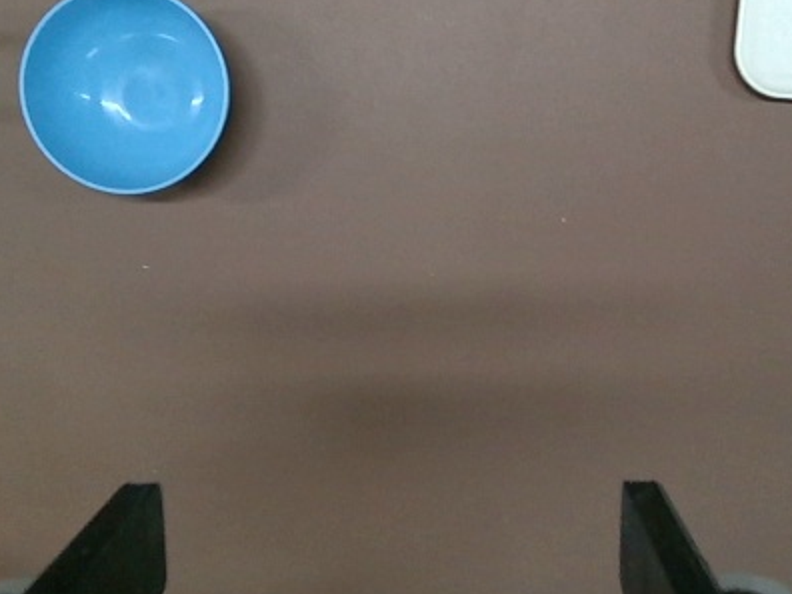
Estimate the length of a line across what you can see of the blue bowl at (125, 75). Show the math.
Physical size: about 13.1 cm
Edges: (21, 88), (229, 88)
Size in pixels = 229 - 21 = 208 px
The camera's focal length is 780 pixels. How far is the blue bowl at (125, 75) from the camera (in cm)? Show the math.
Depth = focal length * physical size / size in pixels = 780 * 13.1 / 208 = 49.1 cm
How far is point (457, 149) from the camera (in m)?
0.55
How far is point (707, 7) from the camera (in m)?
0.54
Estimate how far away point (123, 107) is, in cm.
53.9
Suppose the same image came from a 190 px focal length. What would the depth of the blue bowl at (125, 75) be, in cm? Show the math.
Depth = focal length * physical size / size in pixels = 190 * 13.1 / 208 = 12.0 cm
